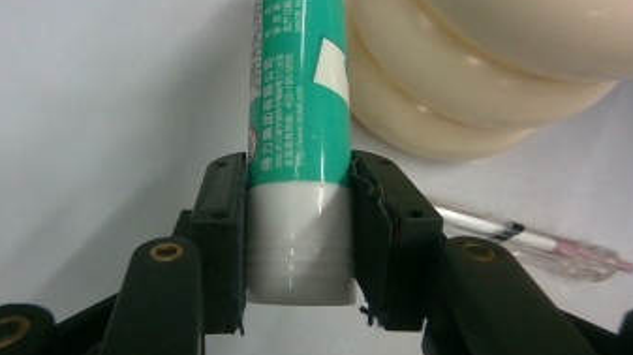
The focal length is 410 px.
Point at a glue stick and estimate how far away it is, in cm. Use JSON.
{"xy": [299, 250], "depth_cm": 8.2}
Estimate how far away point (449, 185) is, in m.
0.18
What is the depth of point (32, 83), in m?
0.17
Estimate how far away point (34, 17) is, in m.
0.17
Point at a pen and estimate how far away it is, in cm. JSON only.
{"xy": [583, 262], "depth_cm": 17.1}
